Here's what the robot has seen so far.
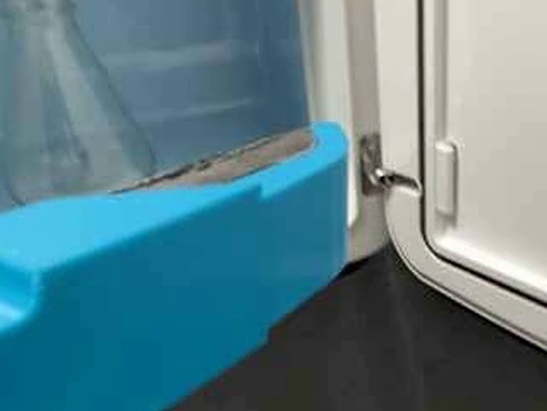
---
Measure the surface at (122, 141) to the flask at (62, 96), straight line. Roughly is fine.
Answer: Approximately 5 cm
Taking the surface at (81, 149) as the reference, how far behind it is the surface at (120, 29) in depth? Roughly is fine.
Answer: Approximately 7 cm
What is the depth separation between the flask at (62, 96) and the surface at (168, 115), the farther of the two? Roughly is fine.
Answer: Approximately 12 cm
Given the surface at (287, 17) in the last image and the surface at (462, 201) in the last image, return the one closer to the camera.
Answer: The surface at (462, 201) in the last image
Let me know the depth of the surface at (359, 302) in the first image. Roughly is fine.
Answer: Approximately 38 cm
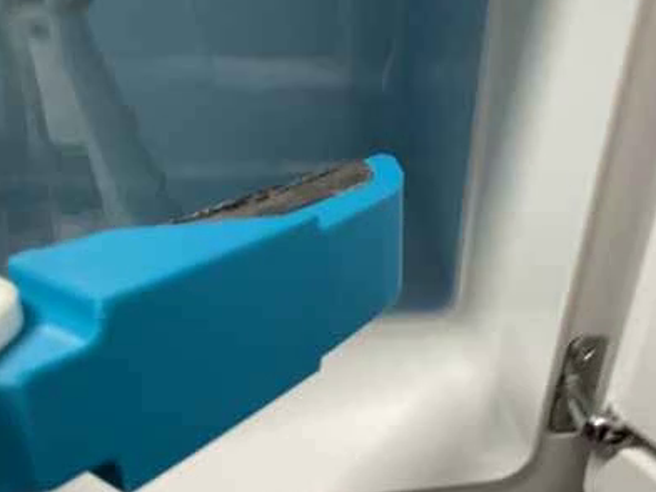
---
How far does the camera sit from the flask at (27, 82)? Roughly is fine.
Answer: Approximately 24 cm
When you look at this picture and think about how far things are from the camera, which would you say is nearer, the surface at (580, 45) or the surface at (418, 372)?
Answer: The surface at (580, 45)
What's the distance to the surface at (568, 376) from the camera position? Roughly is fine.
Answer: Approximately 19 cm
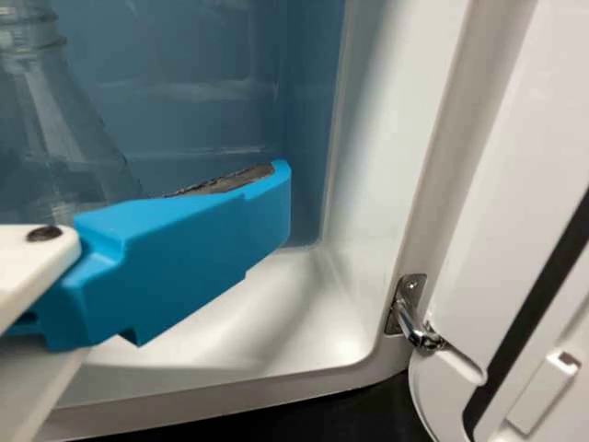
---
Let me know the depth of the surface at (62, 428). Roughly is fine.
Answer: Approximately 17 cm
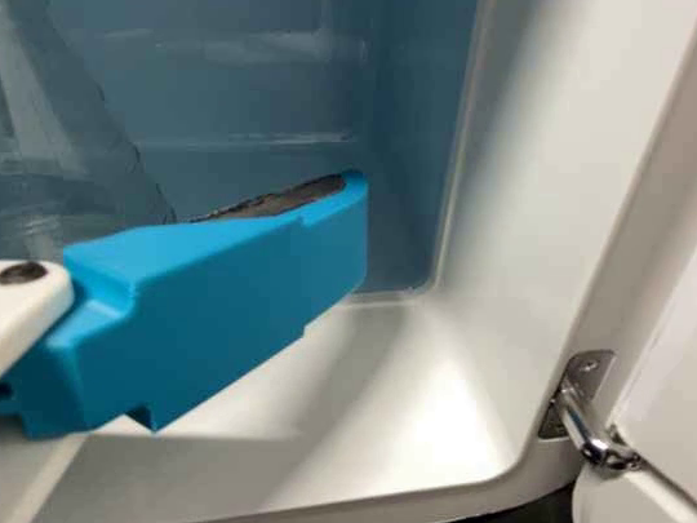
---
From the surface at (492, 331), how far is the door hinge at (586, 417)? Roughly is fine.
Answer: Approximately 4 cm
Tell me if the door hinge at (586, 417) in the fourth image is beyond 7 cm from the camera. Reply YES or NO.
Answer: YES
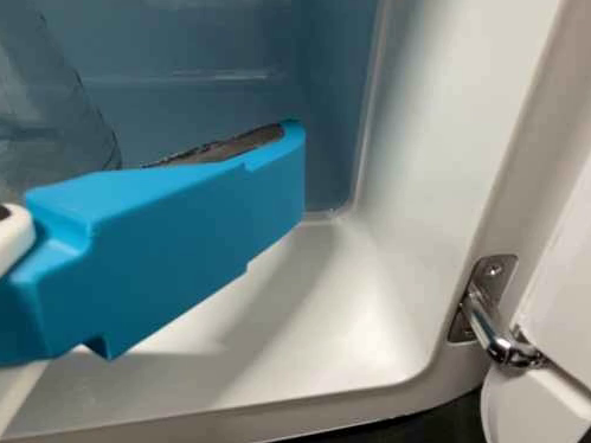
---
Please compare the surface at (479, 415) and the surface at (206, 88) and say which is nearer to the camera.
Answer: The surface at (479, 415)
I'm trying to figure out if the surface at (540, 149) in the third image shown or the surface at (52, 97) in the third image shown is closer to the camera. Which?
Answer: The surface at (540, 149) in the third image shown
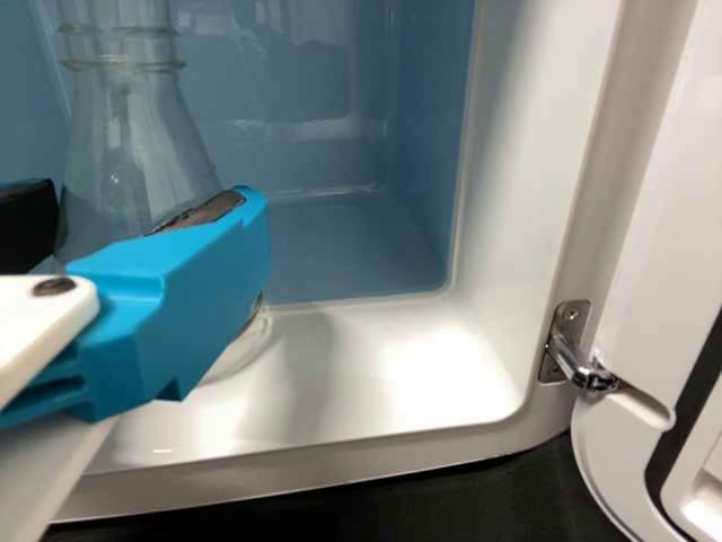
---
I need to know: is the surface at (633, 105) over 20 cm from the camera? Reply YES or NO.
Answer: NO
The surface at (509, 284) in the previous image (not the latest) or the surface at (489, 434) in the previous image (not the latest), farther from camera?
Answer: The surface at (489, 434) in the previous image (not the latest)
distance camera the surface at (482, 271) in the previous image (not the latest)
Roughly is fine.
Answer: Approximately 13 cm
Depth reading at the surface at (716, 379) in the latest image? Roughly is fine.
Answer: Approximately 12 cm
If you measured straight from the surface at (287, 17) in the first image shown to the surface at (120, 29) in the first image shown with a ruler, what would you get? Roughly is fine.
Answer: Approximately 13 cm
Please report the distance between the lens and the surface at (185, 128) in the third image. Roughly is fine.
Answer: Approximately 31 cm
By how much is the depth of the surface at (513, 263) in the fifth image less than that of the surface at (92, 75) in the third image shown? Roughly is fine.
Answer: 15 cm
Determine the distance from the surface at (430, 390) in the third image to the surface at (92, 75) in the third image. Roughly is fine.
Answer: Approximately 28 cm
